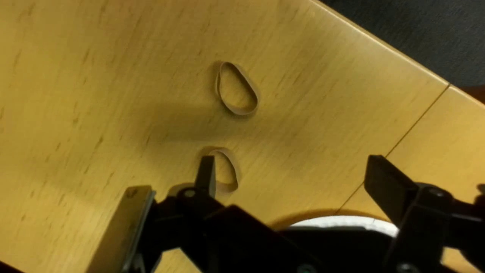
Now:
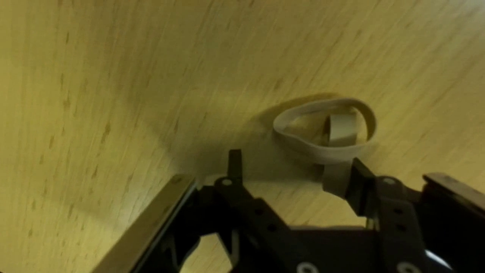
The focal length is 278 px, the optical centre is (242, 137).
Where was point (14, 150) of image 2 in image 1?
[27, 151]
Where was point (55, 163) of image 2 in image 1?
[57, 162]
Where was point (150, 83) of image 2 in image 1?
[134, 113]
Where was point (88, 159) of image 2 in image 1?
[83, 160]
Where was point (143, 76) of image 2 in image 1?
[129, 108]
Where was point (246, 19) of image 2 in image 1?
[193, 83]
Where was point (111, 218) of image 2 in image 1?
[93, 204]
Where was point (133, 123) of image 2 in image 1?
[119, 137]
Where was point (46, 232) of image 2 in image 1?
[37, 217]
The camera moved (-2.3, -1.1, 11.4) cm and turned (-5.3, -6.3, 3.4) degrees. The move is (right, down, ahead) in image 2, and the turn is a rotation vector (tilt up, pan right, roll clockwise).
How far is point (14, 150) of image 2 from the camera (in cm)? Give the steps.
Match in image 1: (27, 151)
Lens distortion: small
Corrected for the turn = (27, 151) rotated by (5.3, 6.3, -3.4) degrees = (73, 136)
Shift in x = 73 − 14 = 59 px
Pixels from centre = 73 − 242 = -169 px
Depth = (focal length × move right − pixels from centre × move ahead) / shift = (278 × (-2.3) − (-169) × 11.4) / 59 = (-639.4 − (-1926.6)) / 59 = 1287.2 / 59 = 21.8 cm
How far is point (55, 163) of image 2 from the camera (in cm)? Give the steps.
Match in image 1: (57, 162)
Lens distortion: small
Corrected for the turn = (57, 162) rotated by (5.3, 6.3, -3.4) degrees = (100, 145)
Shift in x = 100 − 55 = 45 px
Pixels from centre = 100 − 242 = -142 px
Depth = (focal length × move right − pixels from centre × move ahead) / shift = (278 × (-2.3) − (-142) × 11.4) / 45 = (-639.4 − (-1618.8)) / 45 = 979.4 / 45 = 21.8 cm
